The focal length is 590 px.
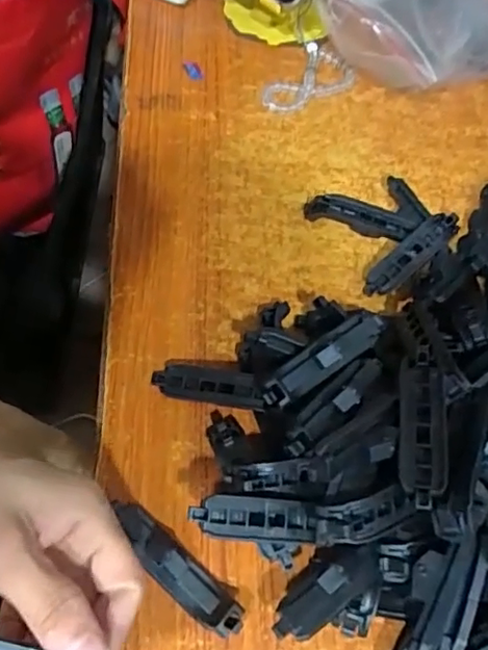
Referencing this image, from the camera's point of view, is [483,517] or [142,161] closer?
[483,517]

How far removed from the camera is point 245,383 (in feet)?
1.00

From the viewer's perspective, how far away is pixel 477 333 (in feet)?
1.06

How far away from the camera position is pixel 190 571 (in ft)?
0.87

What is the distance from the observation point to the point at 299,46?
0.48 m

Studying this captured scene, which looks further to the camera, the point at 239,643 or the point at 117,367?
the point at 117,367

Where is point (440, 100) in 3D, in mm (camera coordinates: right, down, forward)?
(151, -179, 485)

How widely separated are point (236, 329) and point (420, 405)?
11.2 centimetres

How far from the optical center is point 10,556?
7.42 inches

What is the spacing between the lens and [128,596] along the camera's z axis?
0.21m

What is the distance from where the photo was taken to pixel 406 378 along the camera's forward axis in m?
0.28

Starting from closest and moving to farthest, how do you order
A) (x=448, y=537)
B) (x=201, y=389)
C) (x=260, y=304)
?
1. (x=448, y=537)
2. (x=201, y=389)
3. (x=260, y=304)

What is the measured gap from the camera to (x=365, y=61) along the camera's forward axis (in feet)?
1.49

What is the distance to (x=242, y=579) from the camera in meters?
0.28

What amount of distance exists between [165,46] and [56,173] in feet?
0.94

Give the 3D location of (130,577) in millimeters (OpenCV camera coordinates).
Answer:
(-43, 93, 217)

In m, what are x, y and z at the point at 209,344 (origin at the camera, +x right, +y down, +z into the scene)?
(-0.022, 0.010, 0.334)

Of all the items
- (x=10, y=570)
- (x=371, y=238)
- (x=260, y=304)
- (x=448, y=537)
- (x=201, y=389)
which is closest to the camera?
(x=10, y=570)

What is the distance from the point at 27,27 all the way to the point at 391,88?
0.32 meters

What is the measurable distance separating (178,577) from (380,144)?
33.2cm

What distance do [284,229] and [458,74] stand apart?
22.7 centimetres

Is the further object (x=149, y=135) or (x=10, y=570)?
(x=149, y=135)
